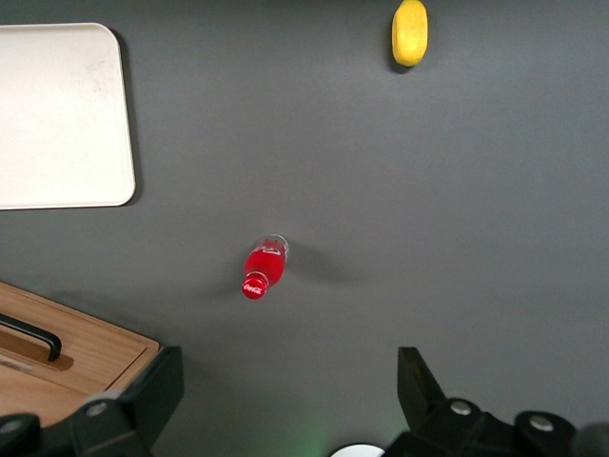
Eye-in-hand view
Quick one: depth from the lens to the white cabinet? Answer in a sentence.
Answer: I can't answer that: there isn't a white cabinet in the photo.
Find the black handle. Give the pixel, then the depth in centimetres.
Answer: (39, 333), 50.2 centimeters
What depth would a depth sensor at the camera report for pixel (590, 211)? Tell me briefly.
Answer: About 59.8 centimeters.
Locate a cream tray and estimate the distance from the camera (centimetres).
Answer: (57, 113), 56.6 centimeters
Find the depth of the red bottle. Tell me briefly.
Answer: Looks like 46.1 centimeters.
